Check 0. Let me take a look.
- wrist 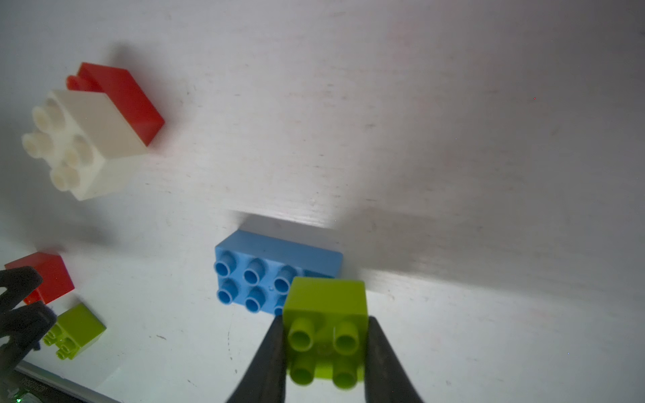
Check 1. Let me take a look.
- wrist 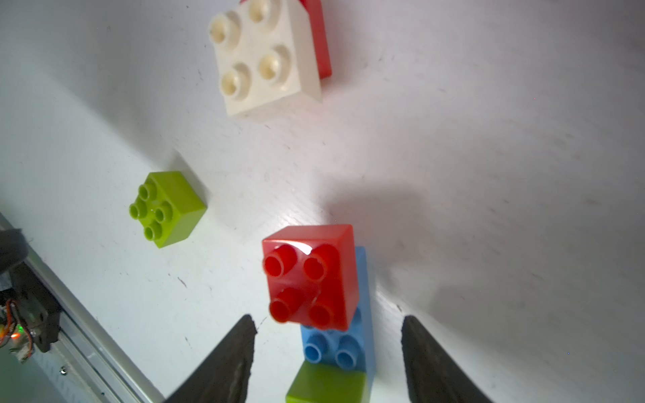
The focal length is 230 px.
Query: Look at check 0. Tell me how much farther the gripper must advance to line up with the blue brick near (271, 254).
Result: 2.6 cm
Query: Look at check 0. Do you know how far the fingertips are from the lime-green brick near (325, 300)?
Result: 1.7 cm
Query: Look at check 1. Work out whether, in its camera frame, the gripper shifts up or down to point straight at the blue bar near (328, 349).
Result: down
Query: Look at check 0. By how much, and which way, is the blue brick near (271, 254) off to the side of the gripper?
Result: left: 2.6 cm
